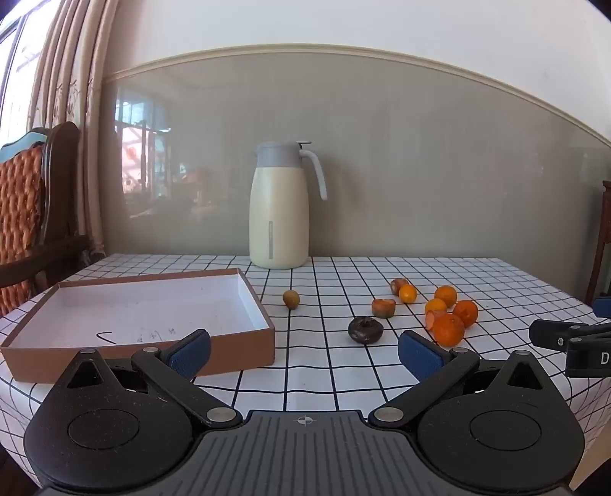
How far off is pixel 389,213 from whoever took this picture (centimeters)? Approximately 73 centimeters.
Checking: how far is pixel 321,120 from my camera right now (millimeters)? Approximately 665 millimeters.
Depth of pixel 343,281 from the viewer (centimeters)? Approximately 56 centimeters.
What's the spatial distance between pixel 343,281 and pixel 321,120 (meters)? Approximately 0.42 meters.
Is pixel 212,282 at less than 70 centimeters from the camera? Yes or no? Yes.
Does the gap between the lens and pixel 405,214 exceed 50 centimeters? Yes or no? Yes.
